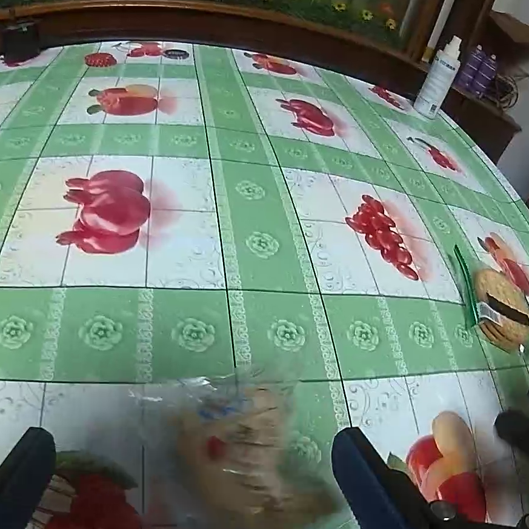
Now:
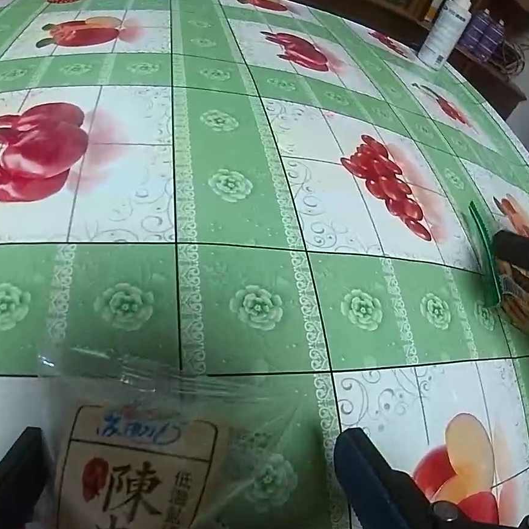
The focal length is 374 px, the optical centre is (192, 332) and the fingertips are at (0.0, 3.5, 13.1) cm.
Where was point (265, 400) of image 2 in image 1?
[295, 400]
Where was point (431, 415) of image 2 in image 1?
[420, 412]
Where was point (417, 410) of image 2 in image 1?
[408, 408]
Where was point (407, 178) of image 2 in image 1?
[400, 229]
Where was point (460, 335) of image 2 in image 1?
[442, 352]
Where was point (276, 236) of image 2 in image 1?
[297, 283]
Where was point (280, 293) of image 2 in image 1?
[303, 325]
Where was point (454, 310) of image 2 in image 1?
[437, 333]
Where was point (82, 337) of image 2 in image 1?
[163, 357]
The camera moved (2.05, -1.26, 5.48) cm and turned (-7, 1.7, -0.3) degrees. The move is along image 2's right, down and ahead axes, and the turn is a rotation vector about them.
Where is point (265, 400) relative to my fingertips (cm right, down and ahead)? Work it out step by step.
Same point in image 1: (295, 400)
Lens distortion: small
With the camera's turn undone = (295, 400) rotated by (7, -1.7, 0.3) degrees = (282, 354)
Disparity in y = 354 - 400 = -46 px
Pixels from centre = 354 - 332 = 22 px
Depth = (focal length · move down - pixels from centre · move ahead) / disparity = (374 · (-1.26) - 22 · 5.48) / (-46) = (-471.24 - 120.56) / (-46) = -591.8 / (-46) = 12.9 cm
Right of the camera = (x - centre x) · depth / focal length = (265 - 192) · 12.9 / 374 = 2.5 cm
Down from the camera = (y - centre y) · depth / focal length = (400 - 332) · 12.9 / 374 = 2.3 cm
From the fingertips = (right, down, depth) - fingertips = (2.5, 2.3, 12.9) - (0.0, 3.5, 13.1) = (2.5, -1.2, -0.2) cm
Between the fingers? maybe
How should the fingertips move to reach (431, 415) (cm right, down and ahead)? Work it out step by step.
Same point in image 1: (420, 412)
Lens distortion: noticeable, but triangulation still works here
With the camera's turn undone = (420, 412) rotated by (7, -1.7, 0.3) degrees = (401, 365)
Disparity in y = 365 - 415 = -50 px
Pixels from centre = 365 - 332 = 33 px
Depth = (focal length · move down - pixels from centre · move ahead) / disparity = (374 · (-1.26) - 33 · 5.48) / (-50) = (-471.24 - 180.84) / (-50) = -652.08 / (-50) = 13.0 cm
Right of the camera ≈ 10.0 cm
Down from the camera ≈ 3.5 cm
From the fingertips = (right, down, depth) - fingertips = (10.0, 3.5, 13.0) - (0.0, 3.5, 13.1) = (10.0, 0.0, -0.1) cm
Between the fingers? no
